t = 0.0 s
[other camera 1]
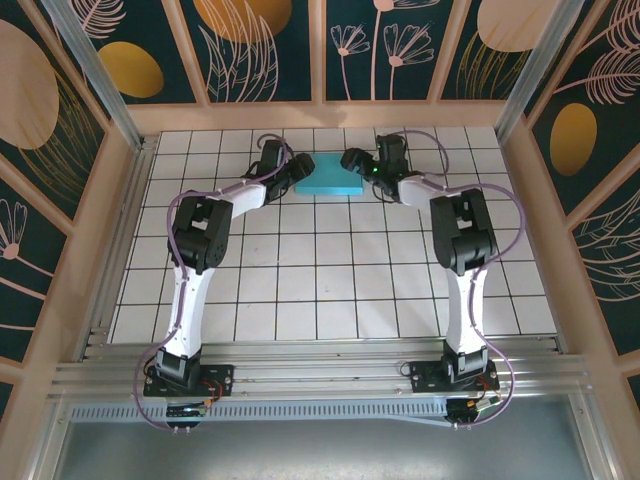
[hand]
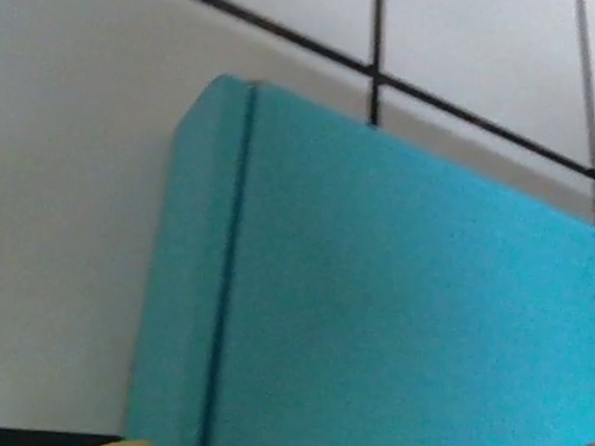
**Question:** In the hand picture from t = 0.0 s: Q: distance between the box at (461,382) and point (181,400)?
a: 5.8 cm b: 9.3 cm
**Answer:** a

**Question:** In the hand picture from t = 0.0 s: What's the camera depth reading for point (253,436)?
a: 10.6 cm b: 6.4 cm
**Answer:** a

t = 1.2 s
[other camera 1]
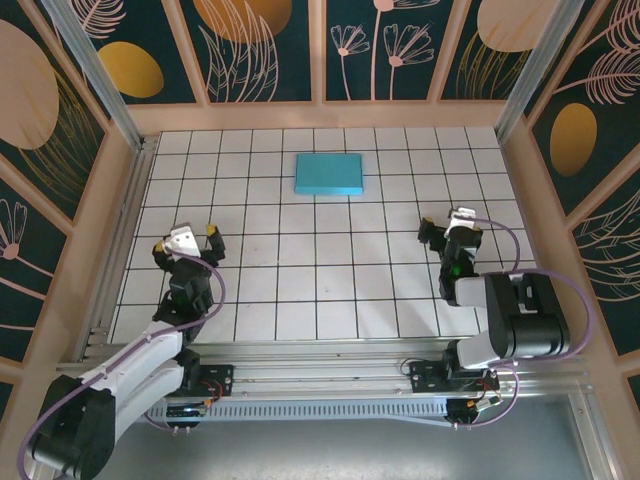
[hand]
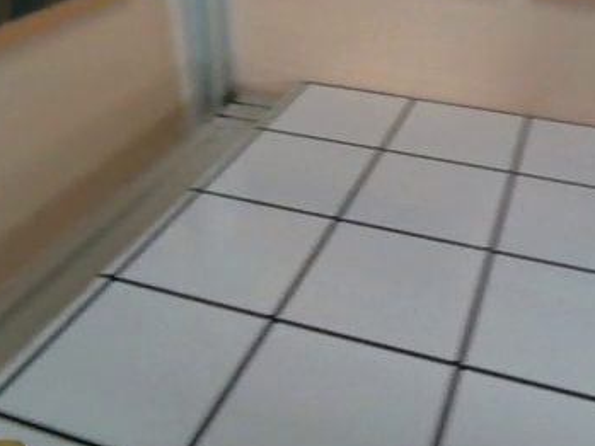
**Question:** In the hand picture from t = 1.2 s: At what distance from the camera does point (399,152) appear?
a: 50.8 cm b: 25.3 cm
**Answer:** a

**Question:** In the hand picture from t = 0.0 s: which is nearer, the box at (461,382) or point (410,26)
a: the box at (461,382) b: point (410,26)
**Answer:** a

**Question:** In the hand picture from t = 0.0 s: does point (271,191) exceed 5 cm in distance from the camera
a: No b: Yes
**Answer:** b

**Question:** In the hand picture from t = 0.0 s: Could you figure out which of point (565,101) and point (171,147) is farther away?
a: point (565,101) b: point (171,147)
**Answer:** a

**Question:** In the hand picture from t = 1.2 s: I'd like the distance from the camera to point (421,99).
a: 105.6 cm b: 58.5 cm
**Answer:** b

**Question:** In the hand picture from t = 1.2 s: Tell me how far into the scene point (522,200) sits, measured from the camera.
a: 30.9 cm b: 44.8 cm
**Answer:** b

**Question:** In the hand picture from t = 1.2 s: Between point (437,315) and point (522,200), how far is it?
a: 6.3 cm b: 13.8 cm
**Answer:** b

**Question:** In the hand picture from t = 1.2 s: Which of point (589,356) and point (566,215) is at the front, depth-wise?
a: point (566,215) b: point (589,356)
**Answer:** b

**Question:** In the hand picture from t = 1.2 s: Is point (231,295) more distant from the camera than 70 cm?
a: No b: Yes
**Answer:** a

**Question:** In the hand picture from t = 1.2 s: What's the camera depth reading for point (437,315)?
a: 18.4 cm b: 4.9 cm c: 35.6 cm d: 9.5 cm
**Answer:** c

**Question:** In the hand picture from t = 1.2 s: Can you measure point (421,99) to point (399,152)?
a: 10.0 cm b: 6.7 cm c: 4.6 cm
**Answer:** a

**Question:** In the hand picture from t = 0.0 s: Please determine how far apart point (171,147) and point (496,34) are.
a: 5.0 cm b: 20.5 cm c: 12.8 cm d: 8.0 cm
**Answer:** c

